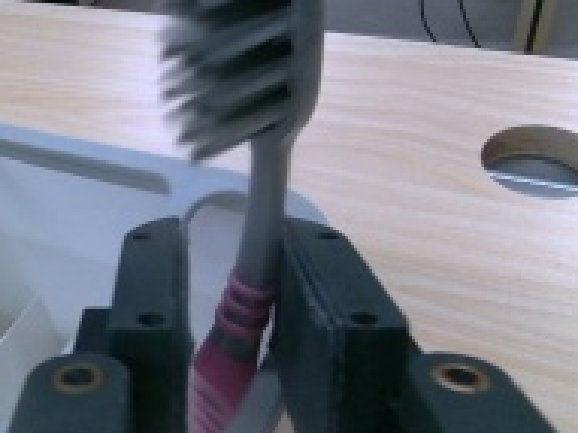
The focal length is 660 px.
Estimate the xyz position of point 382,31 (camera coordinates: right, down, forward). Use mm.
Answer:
(216, -444, 1656)

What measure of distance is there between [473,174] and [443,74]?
3.14 inches

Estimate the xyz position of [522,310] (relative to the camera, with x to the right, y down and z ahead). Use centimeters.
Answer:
(8.3, 3.5, 25.8)

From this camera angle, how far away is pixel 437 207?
298 millimetres

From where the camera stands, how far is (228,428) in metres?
0.088

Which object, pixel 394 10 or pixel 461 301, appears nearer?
pixel 461 301

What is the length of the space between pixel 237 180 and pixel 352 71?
0.253m

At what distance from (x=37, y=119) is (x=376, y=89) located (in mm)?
191

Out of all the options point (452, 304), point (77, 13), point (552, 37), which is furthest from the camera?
point (552, 37)

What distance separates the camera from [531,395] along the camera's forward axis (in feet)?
0.765

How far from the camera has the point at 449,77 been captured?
1.203ft

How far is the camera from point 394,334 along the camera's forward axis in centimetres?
7.4

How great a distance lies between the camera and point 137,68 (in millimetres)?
400

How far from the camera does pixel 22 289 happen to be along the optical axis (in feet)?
0.722

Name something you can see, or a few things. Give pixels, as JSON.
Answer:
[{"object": "grey toothbrush", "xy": [243, 37]}]

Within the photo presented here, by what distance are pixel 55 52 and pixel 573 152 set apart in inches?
12.13

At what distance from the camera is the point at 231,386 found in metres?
0.097

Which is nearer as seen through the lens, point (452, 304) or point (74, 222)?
point (74, 222)
